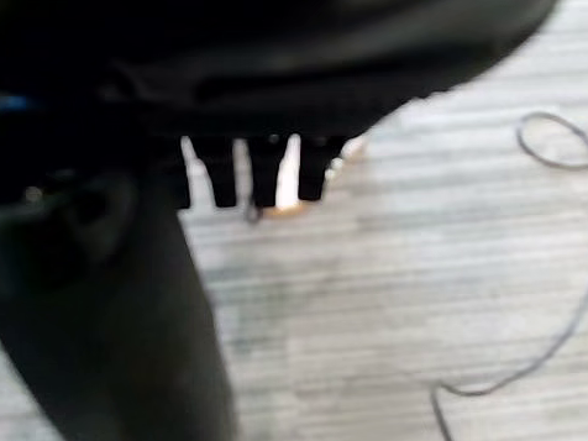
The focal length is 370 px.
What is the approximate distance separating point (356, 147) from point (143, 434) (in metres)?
0.65

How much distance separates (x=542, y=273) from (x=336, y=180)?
0.34 metres

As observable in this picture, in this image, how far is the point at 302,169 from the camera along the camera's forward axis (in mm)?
123

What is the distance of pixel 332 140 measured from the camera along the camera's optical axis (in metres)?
0.10

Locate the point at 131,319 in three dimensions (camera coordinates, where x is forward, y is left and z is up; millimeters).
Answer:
(70, 32, -19)

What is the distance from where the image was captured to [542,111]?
0.73 meters

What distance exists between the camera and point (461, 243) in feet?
2.04

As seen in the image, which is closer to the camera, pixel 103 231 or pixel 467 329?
pixel 103 231

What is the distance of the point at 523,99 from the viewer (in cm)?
73.8

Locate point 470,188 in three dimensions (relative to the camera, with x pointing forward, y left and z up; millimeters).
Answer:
(661, -296, 55)

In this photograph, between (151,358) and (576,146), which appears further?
(576,146)

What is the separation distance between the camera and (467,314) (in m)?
0.58

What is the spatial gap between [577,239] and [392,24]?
0.72 meters

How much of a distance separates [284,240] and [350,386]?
23.3cm

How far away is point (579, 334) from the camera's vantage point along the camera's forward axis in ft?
1.87

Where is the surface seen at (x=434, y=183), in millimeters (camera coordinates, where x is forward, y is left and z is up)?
(664, -238, 65)

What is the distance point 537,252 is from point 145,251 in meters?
0.68

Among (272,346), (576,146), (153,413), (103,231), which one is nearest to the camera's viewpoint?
(103,231)

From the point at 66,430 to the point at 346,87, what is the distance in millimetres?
91

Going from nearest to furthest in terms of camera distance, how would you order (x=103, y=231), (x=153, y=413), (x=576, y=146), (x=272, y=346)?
(x=103, y=231) < (x=153, y=413) < (x=272, y=346) < (x=576, y=146)

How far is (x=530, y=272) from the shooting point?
0.60 m

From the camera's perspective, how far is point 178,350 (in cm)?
8.2
